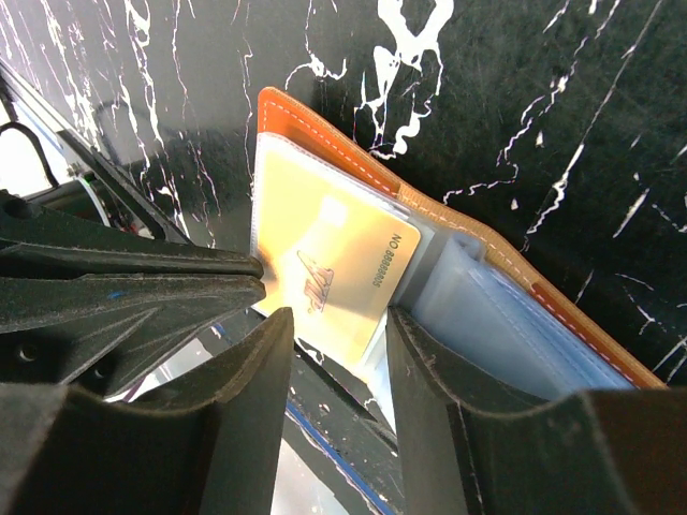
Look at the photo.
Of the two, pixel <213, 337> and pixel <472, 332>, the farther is pixel <213, 337>.
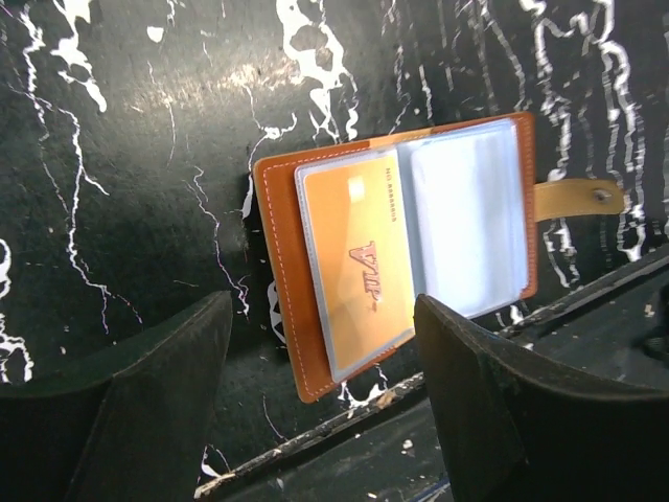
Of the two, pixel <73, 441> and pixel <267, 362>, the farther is pixel <267, 362>.
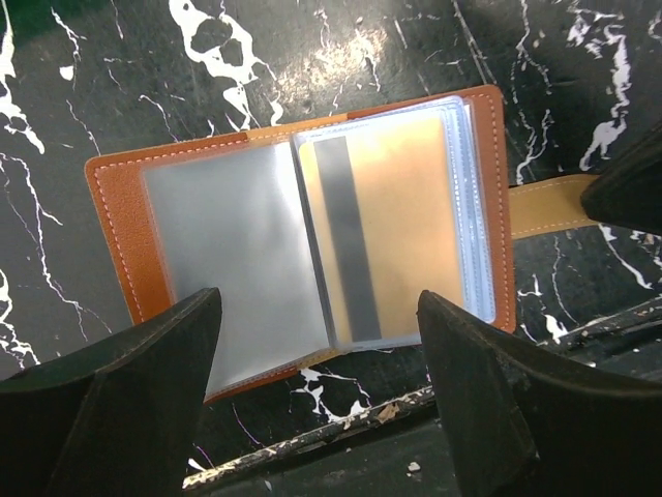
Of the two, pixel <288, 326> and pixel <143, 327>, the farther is pixel <288, 326>.
